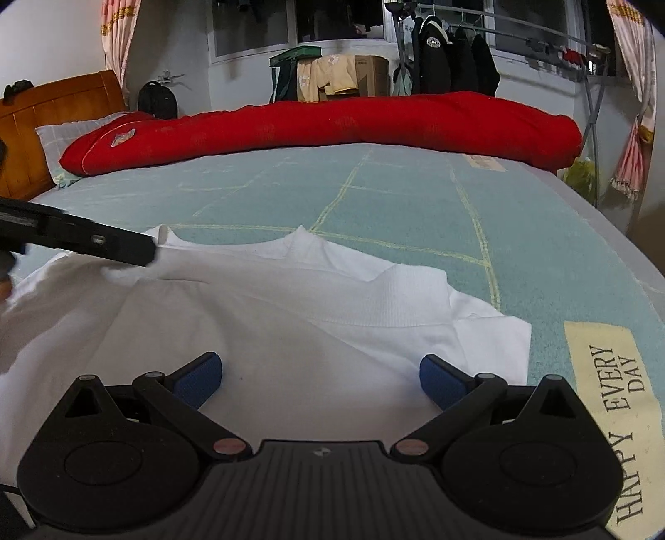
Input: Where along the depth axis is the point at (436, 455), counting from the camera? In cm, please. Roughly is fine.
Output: 6 centimetres
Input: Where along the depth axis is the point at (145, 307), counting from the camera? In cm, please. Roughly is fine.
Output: 18 centimetres
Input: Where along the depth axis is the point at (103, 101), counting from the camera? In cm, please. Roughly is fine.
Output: 119 centimetres
